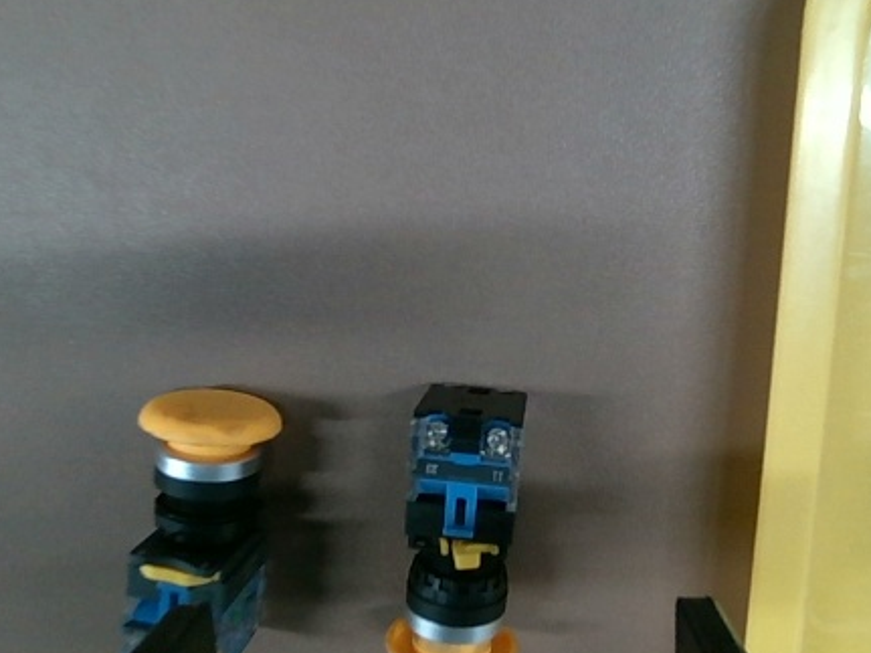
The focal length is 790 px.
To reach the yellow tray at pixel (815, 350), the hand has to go right.
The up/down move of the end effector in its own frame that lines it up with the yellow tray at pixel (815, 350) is 51mm up.
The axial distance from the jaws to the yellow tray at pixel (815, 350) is 37mm.
